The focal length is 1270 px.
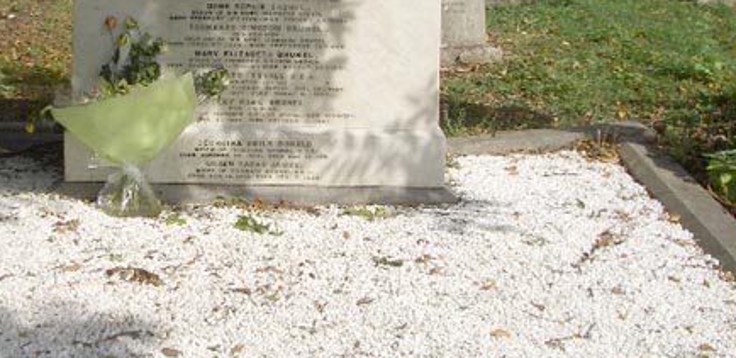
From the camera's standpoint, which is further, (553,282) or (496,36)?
(496,36)

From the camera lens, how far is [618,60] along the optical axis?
1061 cm

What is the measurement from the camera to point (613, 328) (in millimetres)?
5363

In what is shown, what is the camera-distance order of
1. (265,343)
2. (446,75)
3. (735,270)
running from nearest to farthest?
1. (265,343)
2. (735,270)
3. (446,75)

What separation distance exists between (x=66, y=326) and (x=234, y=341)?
2.27 feet

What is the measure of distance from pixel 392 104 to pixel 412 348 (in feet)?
6.95

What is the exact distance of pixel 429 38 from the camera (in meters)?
6.82

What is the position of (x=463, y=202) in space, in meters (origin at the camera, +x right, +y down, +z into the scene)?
(0.51, 0.13, 6.86)

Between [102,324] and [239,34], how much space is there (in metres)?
2.13

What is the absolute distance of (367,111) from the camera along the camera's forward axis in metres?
6.88

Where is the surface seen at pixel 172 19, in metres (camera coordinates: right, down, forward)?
(-1.03, -0.84, 6.63)

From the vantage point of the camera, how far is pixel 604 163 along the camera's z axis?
7671mm

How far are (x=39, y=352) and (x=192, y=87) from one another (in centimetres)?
195

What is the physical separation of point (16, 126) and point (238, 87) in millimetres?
1837

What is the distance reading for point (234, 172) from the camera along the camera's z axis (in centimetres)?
680

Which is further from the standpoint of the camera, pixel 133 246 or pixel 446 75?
pixel 446 75

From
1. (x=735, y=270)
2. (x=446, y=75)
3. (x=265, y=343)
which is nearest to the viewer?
(x=265, y=343)

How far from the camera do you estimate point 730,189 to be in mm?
7041

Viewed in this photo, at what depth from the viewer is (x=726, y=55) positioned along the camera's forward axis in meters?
11.0

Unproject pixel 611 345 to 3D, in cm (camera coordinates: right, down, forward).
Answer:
(98, 67, 520)

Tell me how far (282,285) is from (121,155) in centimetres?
123

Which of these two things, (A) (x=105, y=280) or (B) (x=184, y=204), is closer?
(A) (x=105, y=280)

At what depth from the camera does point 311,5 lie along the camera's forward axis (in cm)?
669
